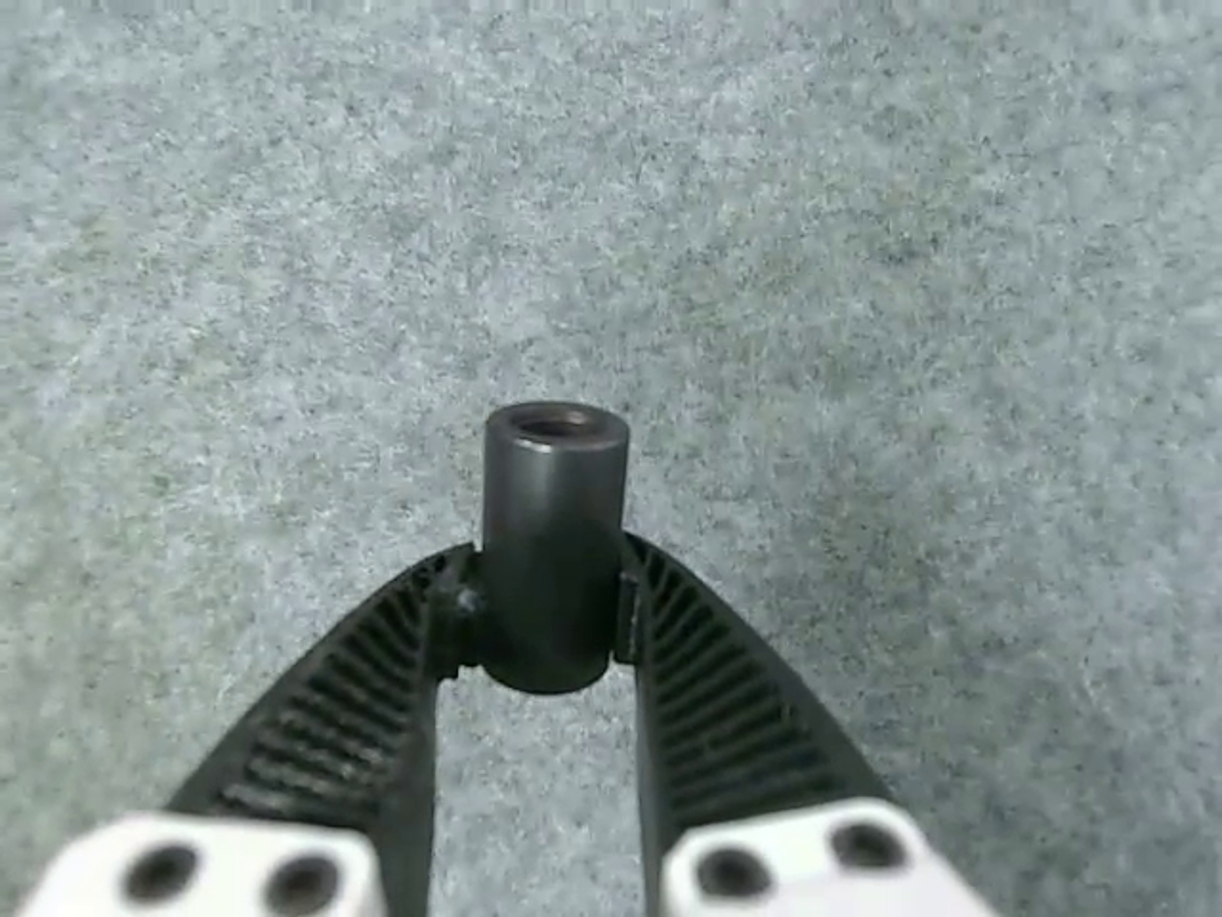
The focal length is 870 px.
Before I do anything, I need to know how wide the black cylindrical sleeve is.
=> 19 millimeters
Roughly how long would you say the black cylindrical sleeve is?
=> 41 millimeters
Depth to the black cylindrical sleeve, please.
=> 110 millimeters
